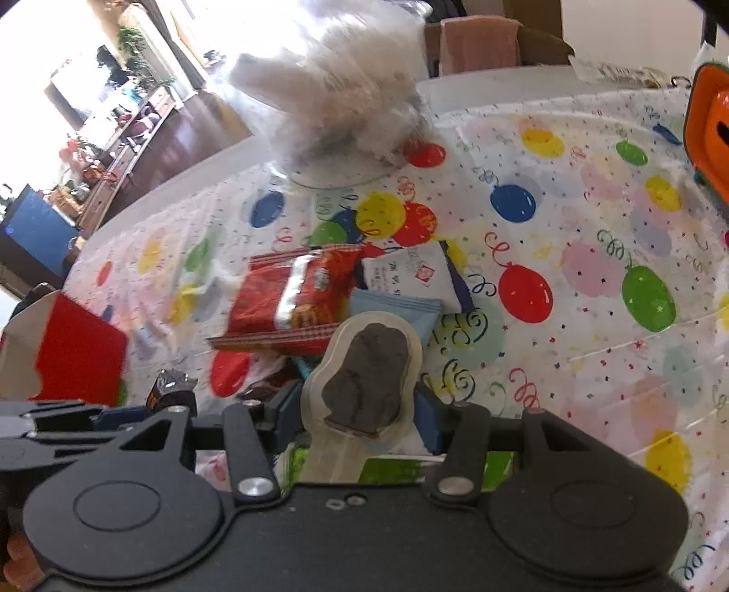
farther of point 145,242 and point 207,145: Point 207,145.
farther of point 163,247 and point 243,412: Point 163,247.
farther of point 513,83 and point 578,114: Point 513,83.
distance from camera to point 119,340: 31.4 centimeters.
